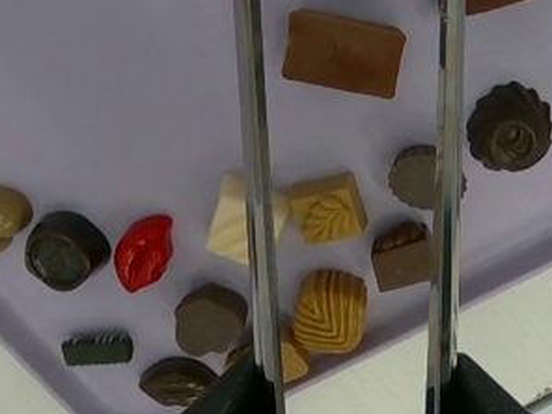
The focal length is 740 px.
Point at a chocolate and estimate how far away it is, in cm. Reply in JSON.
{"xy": [511, 122], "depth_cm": 23.3}
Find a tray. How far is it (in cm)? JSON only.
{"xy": [2, 10], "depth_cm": 23.6}
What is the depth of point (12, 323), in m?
0.289
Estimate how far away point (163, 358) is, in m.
0.299
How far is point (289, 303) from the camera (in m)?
0.282
